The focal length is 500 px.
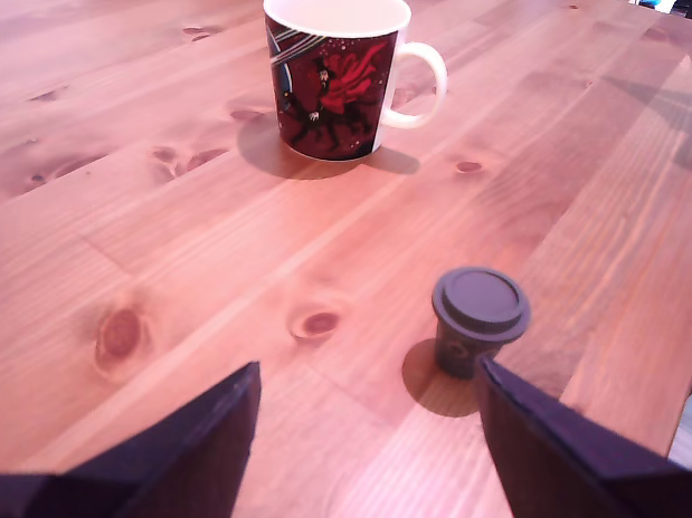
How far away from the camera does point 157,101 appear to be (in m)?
0.35

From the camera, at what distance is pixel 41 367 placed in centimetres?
20.0

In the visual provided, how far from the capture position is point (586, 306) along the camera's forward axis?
0.24 metres

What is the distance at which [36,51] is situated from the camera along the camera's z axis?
1.280 feet

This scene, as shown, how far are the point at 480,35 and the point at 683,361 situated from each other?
361 millimetres

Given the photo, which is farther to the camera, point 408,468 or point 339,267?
point 339,267

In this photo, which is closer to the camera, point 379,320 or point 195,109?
point 379,320

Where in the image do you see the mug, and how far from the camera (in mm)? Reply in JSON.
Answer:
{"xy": [337, 74], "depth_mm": 271}

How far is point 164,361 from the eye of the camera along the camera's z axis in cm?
20.6

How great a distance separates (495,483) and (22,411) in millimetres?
175

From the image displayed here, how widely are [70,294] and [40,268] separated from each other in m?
0.02

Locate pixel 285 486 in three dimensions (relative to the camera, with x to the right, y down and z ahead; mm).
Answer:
(-21, 79, 175)

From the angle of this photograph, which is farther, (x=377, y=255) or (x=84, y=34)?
(x=84, y=34)

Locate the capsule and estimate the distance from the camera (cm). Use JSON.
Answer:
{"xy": [479, 322], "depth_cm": 17.9}

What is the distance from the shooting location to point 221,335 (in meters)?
0.22

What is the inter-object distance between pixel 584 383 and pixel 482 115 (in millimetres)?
222

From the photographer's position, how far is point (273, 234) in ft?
0.87

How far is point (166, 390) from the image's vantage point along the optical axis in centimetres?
19.7

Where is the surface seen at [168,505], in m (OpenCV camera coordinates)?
(-0.028, 0.039, 0.080)
